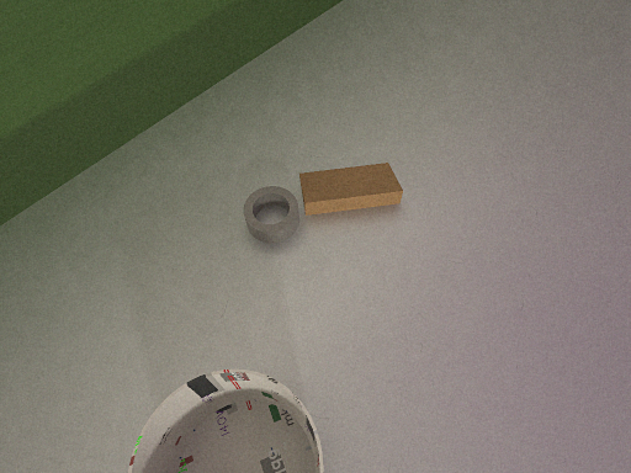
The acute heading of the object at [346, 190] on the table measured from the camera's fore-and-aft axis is 83°.
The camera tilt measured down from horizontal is 60°.
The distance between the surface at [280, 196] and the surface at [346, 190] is 59 mm.
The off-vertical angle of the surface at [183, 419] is 3°.
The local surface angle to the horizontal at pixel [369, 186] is 22°.
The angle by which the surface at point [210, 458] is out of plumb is 90°.
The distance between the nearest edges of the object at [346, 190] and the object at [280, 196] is 6 mm.
